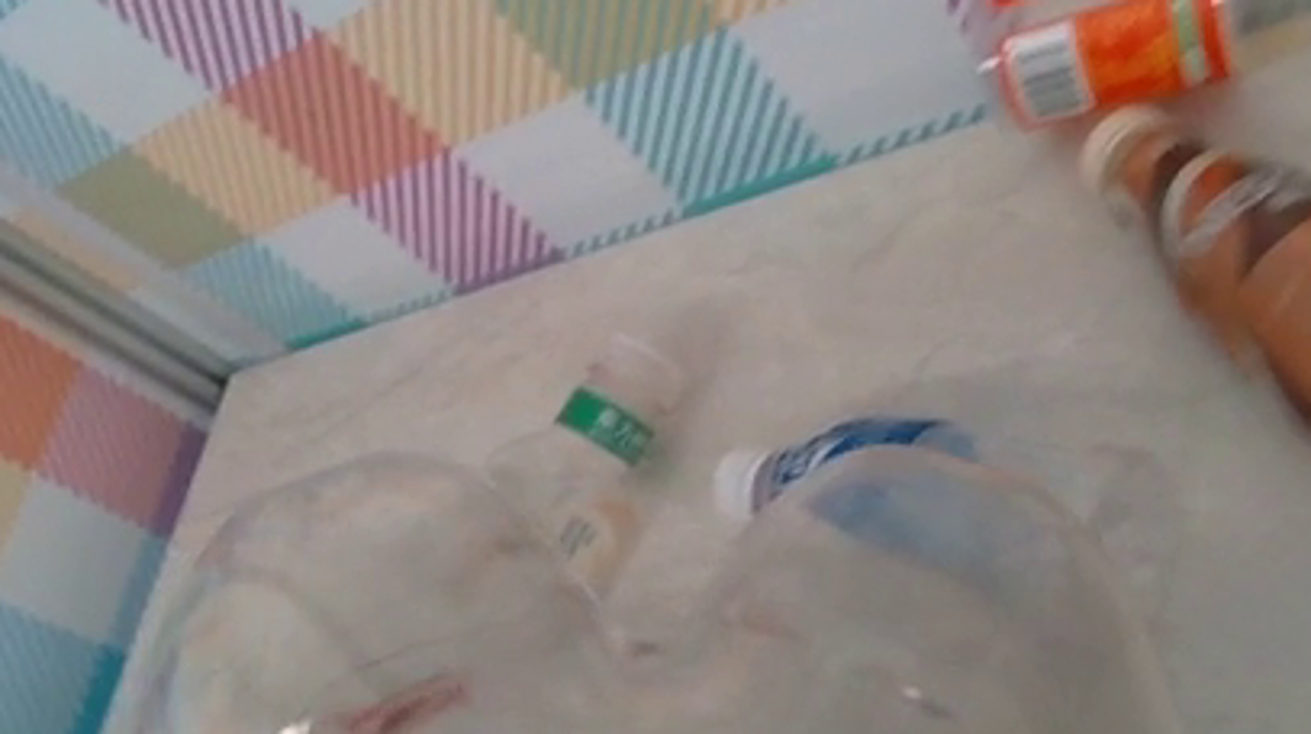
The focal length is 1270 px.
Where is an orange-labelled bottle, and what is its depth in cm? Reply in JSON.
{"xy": [1148, 40], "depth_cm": 44.0}
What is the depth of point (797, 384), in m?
0.535
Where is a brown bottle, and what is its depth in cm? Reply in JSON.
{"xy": [1309, 291], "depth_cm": 34.5}
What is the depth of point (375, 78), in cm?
61.4
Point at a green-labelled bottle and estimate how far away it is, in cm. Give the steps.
Pixel: (603, 432)
Edges: (541, 532), (685, 388)
Apparent size = √((685 − 541)² + (532 − 388)²) = 204 px
True size ≈ 9.1 cm
Depth = focal length × true size ÷ apparent size = 1270 × 9.1 ÷ 204 = 56.7 cm
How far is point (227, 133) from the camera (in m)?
0.675
